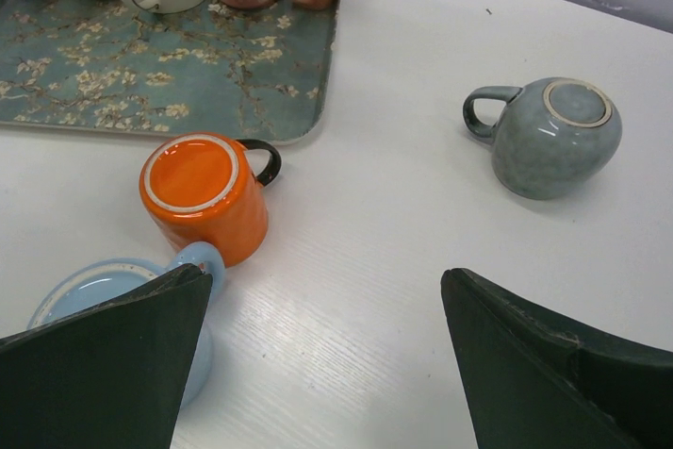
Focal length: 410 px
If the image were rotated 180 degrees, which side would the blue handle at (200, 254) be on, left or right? Right
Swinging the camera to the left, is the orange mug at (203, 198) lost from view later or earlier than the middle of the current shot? Later
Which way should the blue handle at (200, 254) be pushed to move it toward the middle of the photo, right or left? Right
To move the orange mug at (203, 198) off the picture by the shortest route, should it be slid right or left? Left
